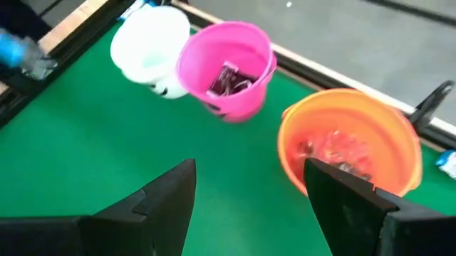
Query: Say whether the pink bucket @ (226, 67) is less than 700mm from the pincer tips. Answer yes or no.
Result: yes
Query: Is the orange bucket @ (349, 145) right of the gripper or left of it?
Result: The orange bucket @ (349, 145)? right.
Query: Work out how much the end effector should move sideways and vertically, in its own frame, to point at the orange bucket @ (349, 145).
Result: Move 155mm to the right and 82mm down.
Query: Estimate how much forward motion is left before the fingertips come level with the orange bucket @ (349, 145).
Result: Roughly 204mm ahead of the tips.
